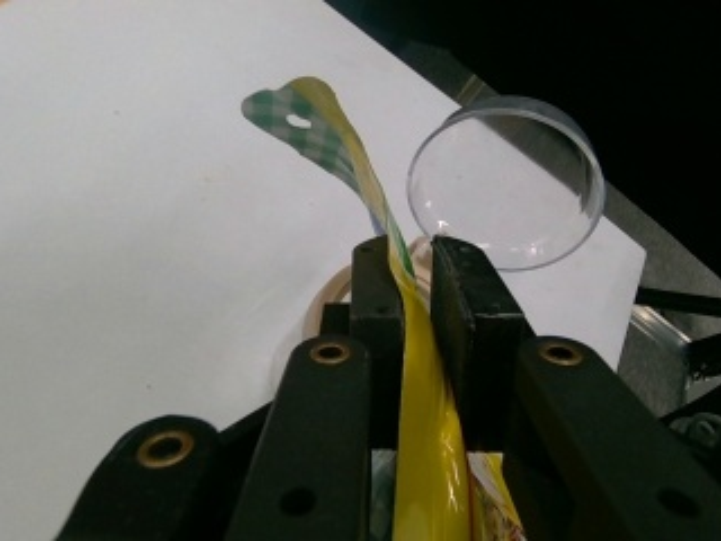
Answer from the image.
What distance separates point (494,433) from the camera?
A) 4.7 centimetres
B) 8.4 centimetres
B
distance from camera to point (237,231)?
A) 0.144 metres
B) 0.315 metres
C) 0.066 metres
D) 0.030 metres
B
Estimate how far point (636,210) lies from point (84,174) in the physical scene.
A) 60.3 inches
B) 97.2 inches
A
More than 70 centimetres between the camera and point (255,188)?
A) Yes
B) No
B
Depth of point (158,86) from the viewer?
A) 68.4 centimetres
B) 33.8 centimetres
B
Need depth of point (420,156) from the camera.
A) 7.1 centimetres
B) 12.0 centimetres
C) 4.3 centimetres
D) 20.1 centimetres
D
